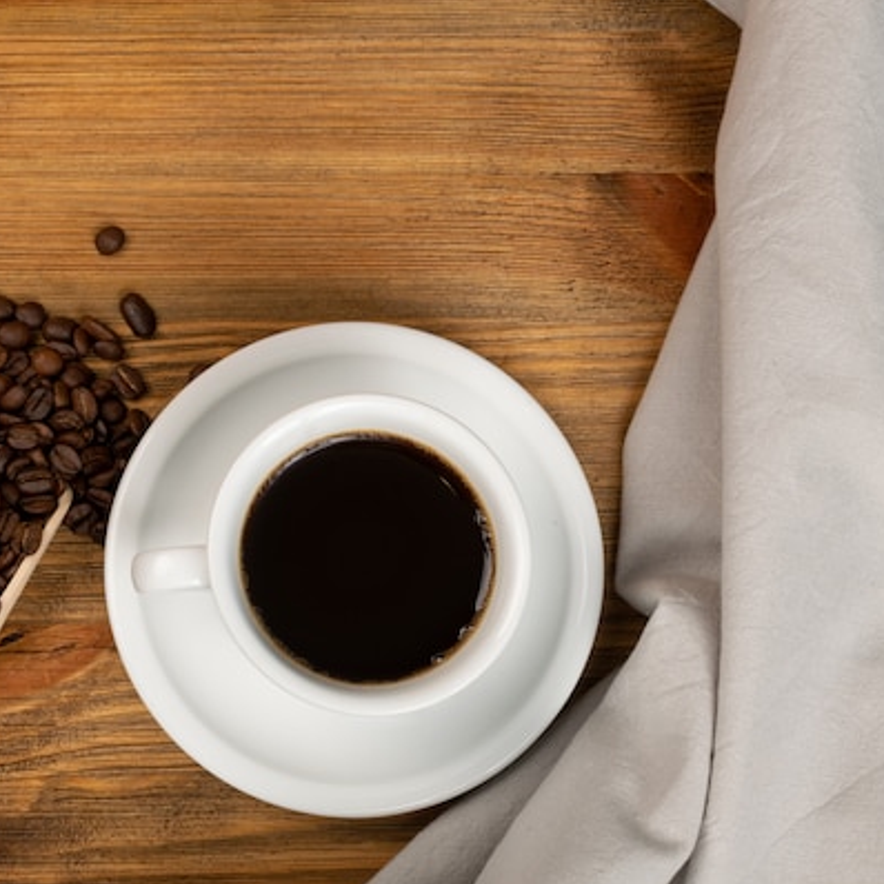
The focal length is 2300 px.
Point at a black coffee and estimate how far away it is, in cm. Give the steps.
Position in the image: (367, 558)
Opposite edges: (252, 507), (480, 607)
Size in the image = √((480 − 252)² + (607 − 507)²) = 249 px
Actual size ≈ 7.3 cm
Depth = focal length × actual size ÷ size in the image = 2300 × 7.3 ÷ 249 = 67.4 cm
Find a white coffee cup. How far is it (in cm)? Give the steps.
Position in the image: (252, 483)
Opposite edges: (136, 554), (527, 549)
Size in the image = √((527 − 136)² + (554 − 549)²) = 391 px
Actual size ≈ 11.0 cm
Depth = focal length × actual size ÷ size in the image = 2300 × 11.0 ÷ 391 = 64.7 cm
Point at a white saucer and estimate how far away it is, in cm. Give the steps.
Position in the image: (240, 691)
Opposite edges: (280, 336), (409, 807)
Size in the image = √((409 − 280)² + (807 − 336)²) = 488 px
Actual size ≈ 14.5 cm
Depth = focal length × actual size ÷ size in the image = 2300 × 14.5 ÷ 488 = 68.3 cm
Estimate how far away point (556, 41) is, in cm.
72.2
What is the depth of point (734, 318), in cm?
66.8
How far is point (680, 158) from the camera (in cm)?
72.2
